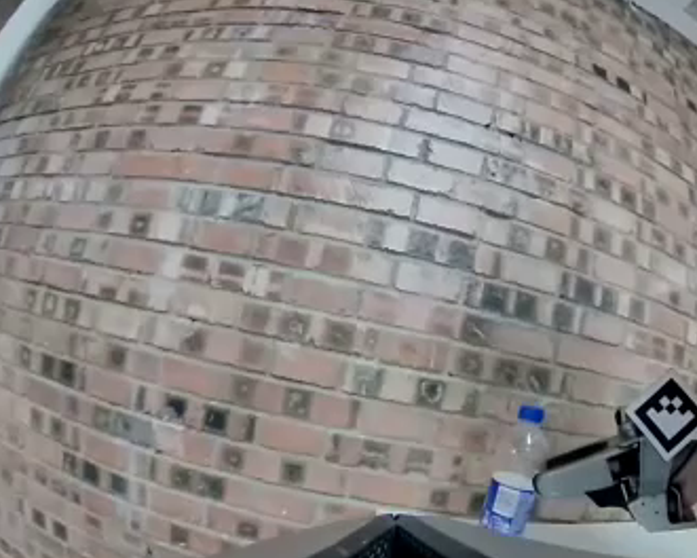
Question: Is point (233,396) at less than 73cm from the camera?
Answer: Yes

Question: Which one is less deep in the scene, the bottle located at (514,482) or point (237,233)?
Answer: The bottle located at (514,482)

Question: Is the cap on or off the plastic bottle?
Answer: The cap is on the bottle.

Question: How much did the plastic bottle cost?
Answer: The photo doesn't show a price, so I can't tell what the bottle cost.

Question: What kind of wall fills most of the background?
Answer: A brick wall

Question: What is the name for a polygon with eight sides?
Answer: A polygon with eight sides is called an octagon.

